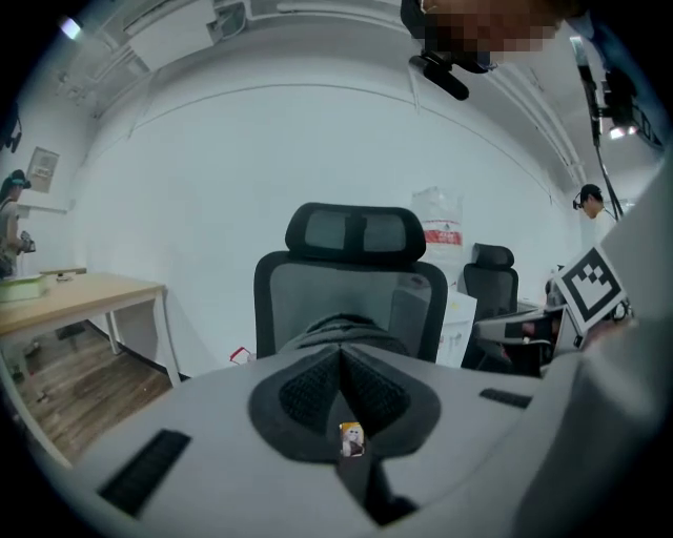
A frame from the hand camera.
what depth is point (470,176) at -> 69.4 centimeters
What's farther from the viewpoint: point (348,126) or point (467,332)? -> point (348,126)
Say which is nearer to the lens: point (460,176) or point (339,238). -> point (339,238)
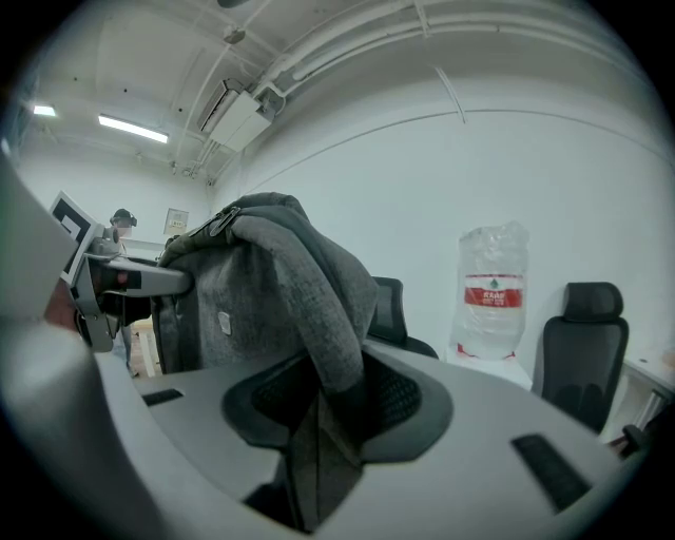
what depth is point (347,167) at -> 78.0 centimeters
What's farther from the viewpoint: point (368,165) or point (299,176)? -> point (299,176)
Say which is nearer to the lens: point (391,258) or point (295,150). -> point (391,258)
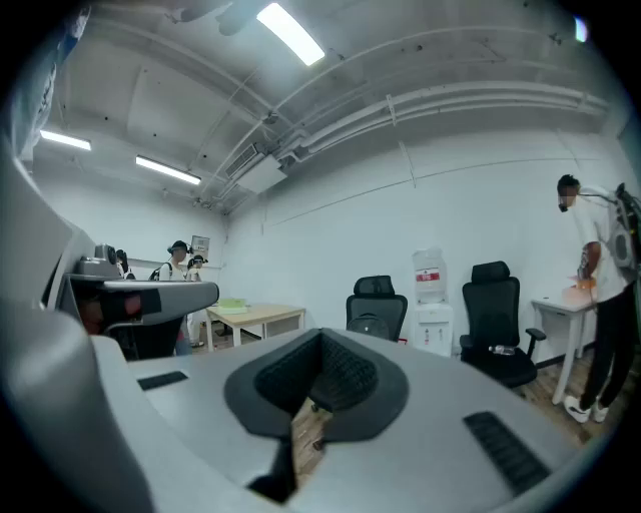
what depth is the chair at (376,300) at -> 96.5 centimeters
What's farther from the viewpoint: the bag at (371,328) or point (304,203)? -> point (304,203)
Say which is nearer to the lens: point (324,278) or point (222,172). -> point (324,278)
